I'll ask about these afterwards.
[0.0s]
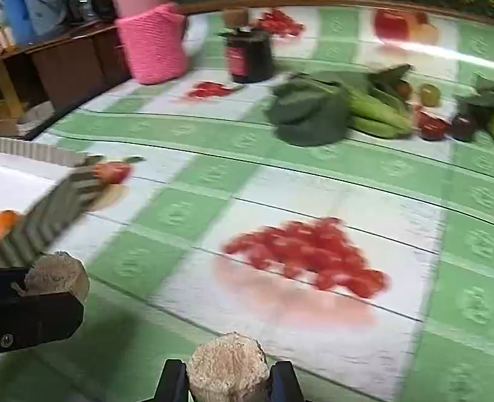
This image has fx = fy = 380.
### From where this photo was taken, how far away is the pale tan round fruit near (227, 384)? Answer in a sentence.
Measured from the camera, the pale tan round fruit near (227, 384) is 0.102 metres away.

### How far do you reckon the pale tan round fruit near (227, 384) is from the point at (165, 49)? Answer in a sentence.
The distance of the pale tan round fruit near (227, 384) from the point at (165, 49) is about 0.455 metres.

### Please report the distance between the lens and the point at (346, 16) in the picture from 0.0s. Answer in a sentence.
The point at (346, 16) in the picture from 0.0s sits 0.477 metres from the camera.

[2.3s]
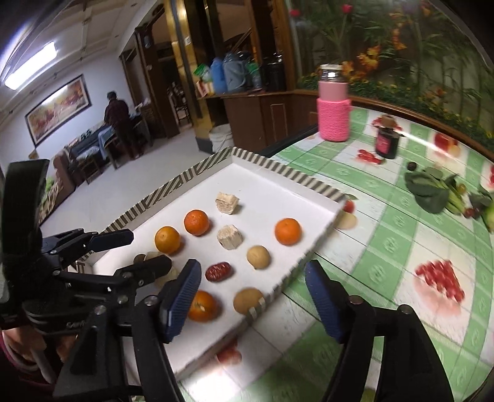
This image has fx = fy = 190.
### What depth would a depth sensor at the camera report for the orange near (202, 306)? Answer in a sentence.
The range from the camera to the orange near (202, 306) is 0.147 metres.

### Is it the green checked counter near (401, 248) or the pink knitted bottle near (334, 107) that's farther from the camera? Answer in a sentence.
Between the green checked counter near (401, 248) and the pink knitted bottle near (334, 107), the more distant from the lens is the pink knitted bottle.

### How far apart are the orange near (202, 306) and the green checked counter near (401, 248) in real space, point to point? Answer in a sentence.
Between the orange near (202, 306) and the green checked counter near (401, 248), the distance is 0.235 metres.

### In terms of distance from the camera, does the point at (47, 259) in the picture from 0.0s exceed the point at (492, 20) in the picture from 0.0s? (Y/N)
N

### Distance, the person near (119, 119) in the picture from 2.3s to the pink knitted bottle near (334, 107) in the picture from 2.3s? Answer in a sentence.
Between the person near (119, 119) in the picture from 2.3s and the pink knitted bottle near (334, 107) in the picture from 2.3s, the distance is 3.306 metres.

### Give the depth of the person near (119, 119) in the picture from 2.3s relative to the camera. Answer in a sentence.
The distance between the camera and the person near (119, 119) in the picture from 2.3s comes out to 2.269 metres.

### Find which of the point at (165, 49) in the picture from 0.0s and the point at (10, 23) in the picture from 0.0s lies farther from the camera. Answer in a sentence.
Of the point at (165, 49) in the picture from 0.0s and the point at (10, 23) in the picture from 0.0s, the more remote from the camera is the point at (10, 23) in the picture from 0.0s.

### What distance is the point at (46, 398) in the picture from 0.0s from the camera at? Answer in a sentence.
Seen from the camera, the point at (46, 398) in the picture from 0.0s lies at a depth of 0.151 metres.

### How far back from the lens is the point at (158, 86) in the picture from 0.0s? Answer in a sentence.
Seen from the camera, the point at (158, 86) in the picture from 0.0s lies at a depth of 0.483 metres.

